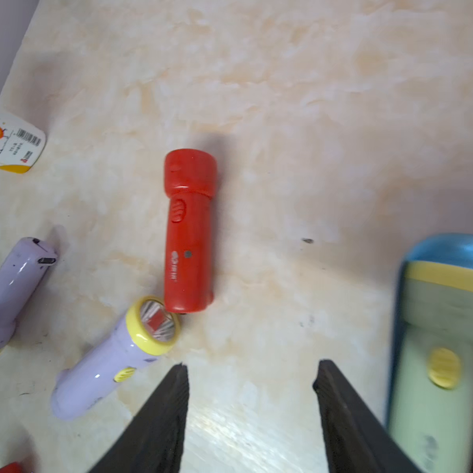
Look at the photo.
**Could the gripper sweep through the whole right half of the photo and hit the pale green flashlight at x=445, y=360?
1) no
2) yes**
2

**If a robot told to pick up whichever of the red flashlight at x=188, y=234 or the pale green flashlight at x=445, y=360 is on the right grabbed the wrong one, which did it grab?
1) the pale green flashlight
2) the red flashlight**
2

**Counting pixel rows from the top of the image, which of the red flashlight at x=188, y=234 or the pale green flashlight at x=445, y=360 has the lower row index?
1) the red flashlight
2) the pale green flashlight**
1

**Select false or true: in the wrist camera view, the gripper is to the left of the red flashlight at x=188, y=234.
1) false
2) true**
1

